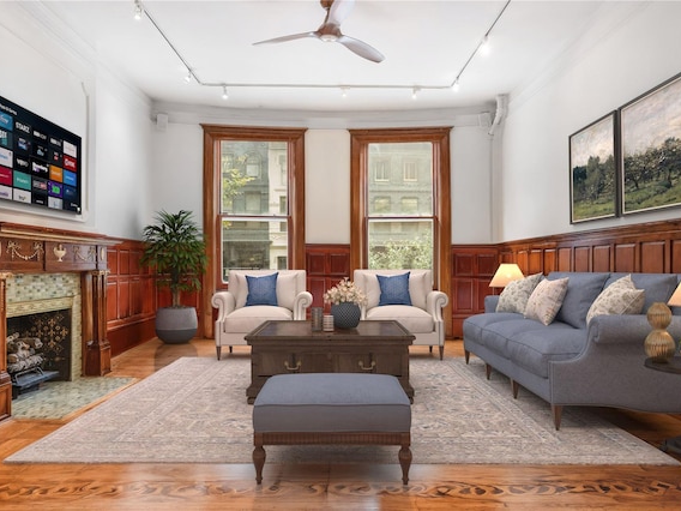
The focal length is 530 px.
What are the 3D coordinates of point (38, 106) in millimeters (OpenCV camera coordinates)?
(-2614, -1295, 4604)

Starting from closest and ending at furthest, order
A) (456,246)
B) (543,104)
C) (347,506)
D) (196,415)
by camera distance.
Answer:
(347,506) < (196,415) < (543,104) < (456,246)

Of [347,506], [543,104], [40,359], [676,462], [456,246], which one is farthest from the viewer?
[456,246]

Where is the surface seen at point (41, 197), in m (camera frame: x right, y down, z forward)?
(-2.57, -0.50, 4.56)

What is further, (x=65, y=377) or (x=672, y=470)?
(x=65, y=377)

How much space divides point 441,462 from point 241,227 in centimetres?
562

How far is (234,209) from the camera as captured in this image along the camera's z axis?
7.80m

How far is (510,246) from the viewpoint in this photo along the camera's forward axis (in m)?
7.04

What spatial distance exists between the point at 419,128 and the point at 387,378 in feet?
17.7

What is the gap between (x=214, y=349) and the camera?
21.8ft

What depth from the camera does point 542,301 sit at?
14.5 ft

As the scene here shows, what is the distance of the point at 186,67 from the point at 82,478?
483 centimetres

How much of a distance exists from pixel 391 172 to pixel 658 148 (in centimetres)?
431

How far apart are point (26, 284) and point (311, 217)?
416 cm

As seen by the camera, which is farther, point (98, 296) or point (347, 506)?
point (98, 296)

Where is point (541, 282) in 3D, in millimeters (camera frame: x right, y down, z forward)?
(1825, 245, 4737)

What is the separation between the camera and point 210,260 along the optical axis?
7.68 metres

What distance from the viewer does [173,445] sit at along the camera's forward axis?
310cm

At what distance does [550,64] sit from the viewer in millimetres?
5825

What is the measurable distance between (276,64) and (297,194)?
2.15 meters

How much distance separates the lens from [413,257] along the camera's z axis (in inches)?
309

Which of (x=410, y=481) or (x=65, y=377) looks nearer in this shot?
(x=410, y=481)

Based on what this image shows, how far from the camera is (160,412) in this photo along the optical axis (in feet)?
12.4
